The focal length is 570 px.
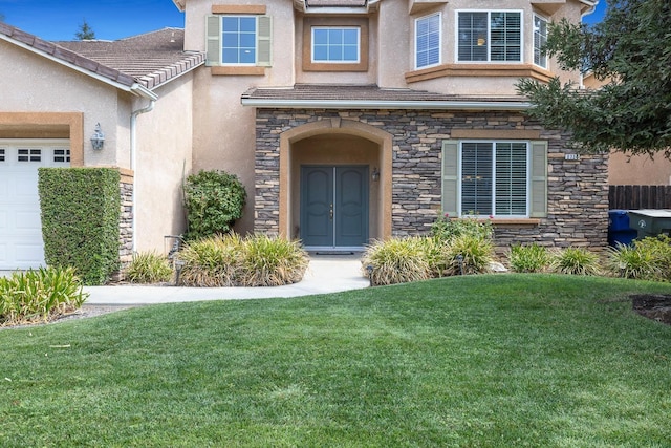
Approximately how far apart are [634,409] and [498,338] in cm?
183

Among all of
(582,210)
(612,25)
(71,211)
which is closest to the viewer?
(612,25)

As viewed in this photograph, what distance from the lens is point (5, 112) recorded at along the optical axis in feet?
34.7

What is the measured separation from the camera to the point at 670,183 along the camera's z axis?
51.9 feet

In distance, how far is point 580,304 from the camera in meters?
6.94

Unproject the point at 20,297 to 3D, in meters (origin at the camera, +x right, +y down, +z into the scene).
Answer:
(-3.98, 0.93, 7.14)

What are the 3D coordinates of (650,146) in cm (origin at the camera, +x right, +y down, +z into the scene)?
(358, -88, 642)

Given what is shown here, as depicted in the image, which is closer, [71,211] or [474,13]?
[71,211]

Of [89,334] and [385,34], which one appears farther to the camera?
[385,34]

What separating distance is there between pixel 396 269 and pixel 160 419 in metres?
6.98

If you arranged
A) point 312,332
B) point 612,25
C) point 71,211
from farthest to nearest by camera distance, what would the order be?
point 71,211
point 612,25
point 312,332

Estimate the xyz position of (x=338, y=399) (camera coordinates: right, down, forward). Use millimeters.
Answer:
(18, 1189, 3836)

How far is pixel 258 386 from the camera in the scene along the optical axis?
161 inches

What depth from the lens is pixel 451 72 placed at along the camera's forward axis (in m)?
13.8

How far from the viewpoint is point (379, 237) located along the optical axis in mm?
14727

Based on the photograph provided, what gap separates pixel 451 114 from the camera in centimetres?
1318

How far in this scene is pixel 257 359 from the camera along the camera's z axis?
477cm

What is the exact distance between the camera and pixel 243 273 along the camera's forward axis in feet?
33.2

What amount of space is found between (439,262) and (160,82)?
6715mm

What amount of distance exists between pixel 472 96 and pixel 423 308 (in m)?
8.23

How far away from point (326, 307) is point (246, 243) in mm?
3778

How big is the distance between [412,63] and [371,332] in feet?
34.4
